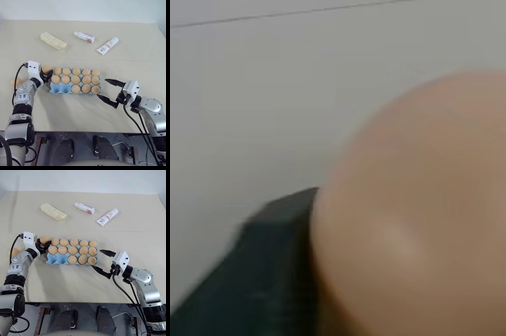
- distance from camera to the smooth tan-orange egg at column 455, row 218?
- Somewhere near 2.8 inches.
- Distance, the smooth tan-orange egg at column 455, row 218 to the spot at column 505, row 163?
- 0.4 inches or so.
- Please report the distance between the lens and the spot at column 378, row 285.
- The camera is 2.9 inches from the spot at column 378, row 285.
- If I'm looking through this camera, how far away is the spot at column 310, row 211?
- It's about 3.4 inches away.
- What's the z-distance of the spot at column 455, row 114 from the camera?
- About 3.1 inches.
- Any idea how far the spot at column 455, row 114 is from the spot at column 366, row 142?
- Around 0.6 inches.
